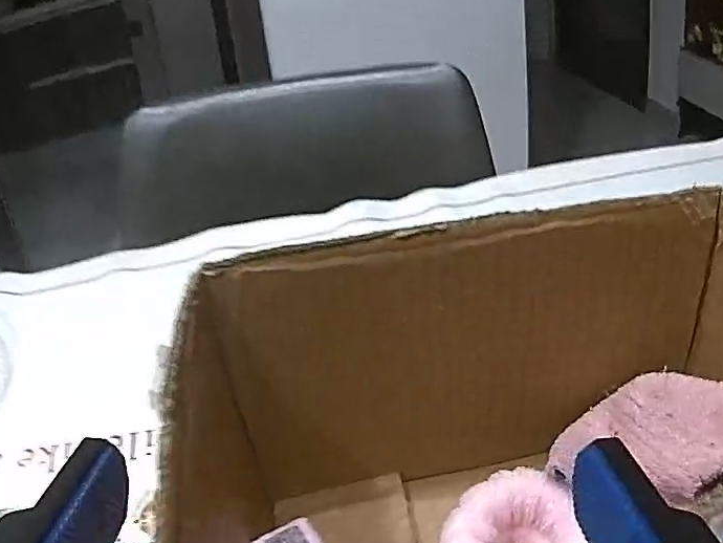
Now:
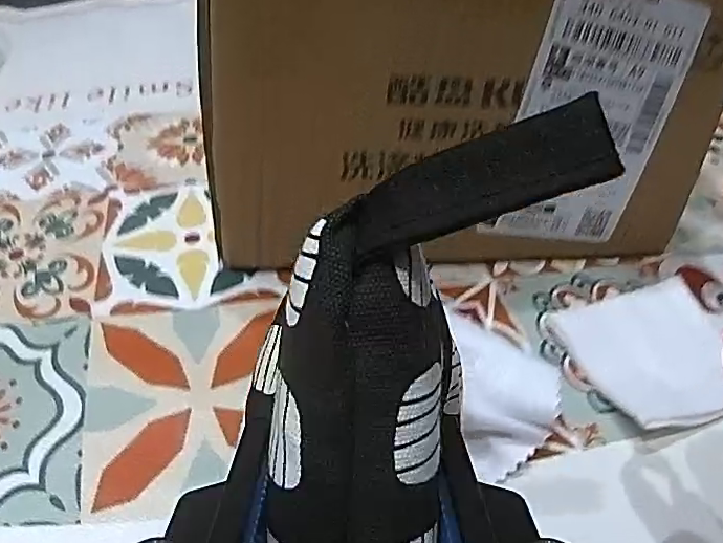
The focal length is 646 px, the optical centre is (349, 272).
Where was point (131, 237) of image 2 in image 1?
out of view
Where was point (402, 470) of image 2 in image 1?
moved
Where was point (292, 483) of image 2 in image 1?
moved
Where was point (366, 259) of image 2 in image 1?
moved
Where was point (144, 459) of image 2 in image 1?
out of view
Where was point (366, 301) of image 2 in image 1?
moved
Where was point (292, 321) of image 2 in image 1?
moved
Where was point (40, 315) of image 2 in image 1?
out of view
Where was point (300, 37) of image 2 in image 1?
out of view
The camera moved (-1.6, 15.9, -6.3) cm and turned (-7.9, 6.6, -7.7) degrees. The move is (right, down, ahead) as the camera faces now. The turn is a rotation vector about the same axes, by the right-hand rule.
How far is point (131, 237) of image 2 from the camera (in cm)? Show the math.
Same point in image 1: out of view, so can't triangulate
Depth ≈ 30.0 cm
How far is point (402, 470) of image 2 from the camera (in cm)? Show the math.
Same point in image 1: it moved, so can't triangulate
Depth ≈ 8.5 cm
